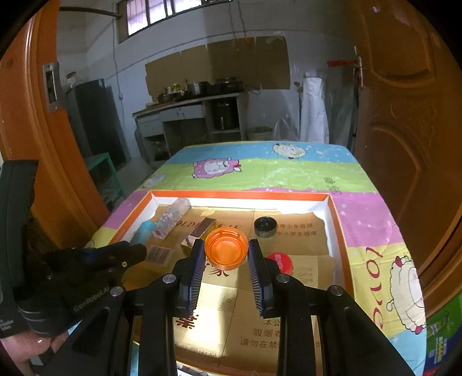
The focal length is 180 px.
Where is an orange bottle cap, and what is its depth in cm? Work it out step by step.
Pixel: (226, 251)
Edge pixels: (226, 226), (226, 271)
Size in the image = 271 − 226 = 45 px
True size ≈ 3.1 cm
Distance = focal length × true size ÷ size in the image = 180 × 3.1 ÷ 45 = 12.4 cm
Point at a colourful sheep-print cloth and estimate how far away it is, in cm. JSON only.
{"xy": [260, 167], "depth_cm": 38.6}
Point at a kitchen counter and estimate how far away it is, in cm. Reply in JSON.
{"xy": [191, 110], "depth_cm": 153.4}
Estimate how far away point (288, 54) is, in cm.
140.4
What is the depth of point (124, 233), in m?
0.240
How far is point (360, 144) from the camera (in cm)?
78.9
